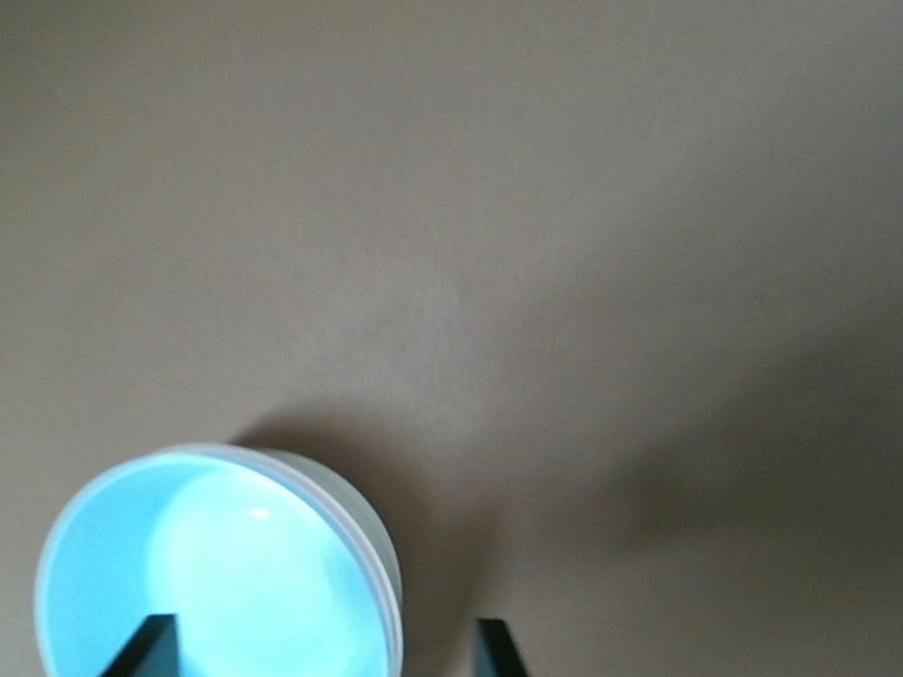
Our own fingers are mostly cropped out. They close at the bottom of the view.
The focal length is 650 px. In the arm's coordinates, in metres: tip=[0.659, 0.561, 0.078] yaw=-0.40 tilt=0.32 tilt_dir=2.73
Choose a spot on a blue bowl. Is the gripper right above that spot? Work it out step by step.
Blue bowl: pixel (226, 647)
Where the gripper would land: (373, 591)
Error right in the picture ≈ -0.065 m
Error up in the picture ≈ -0.038 m
Picture right, in the arm's axes = (cos(yaw), sin(yaw)) = (cos(-0.40), sin(-0.40)) = (0.921, -0.389)
Picture up, in the arm's axes = (-sin(yaw), cos(yaw)) = (0.389, 0.921)
Move = error right · picture right + error up · picture up = -0.065 · (0.921, -0.389) + (-0.038) · (0.389, 0.921) = (-0.075, -0.010) m
Target = tip + move = (0.659, 0.561) + (-0.075, -0.010) = (0.584, 0.551) m
Length of the move = √((-0.075)² + (-0.010)²) = 0.076 m
Lined up (within 0.02 m)? 0.076 ≥ 0.02, so no
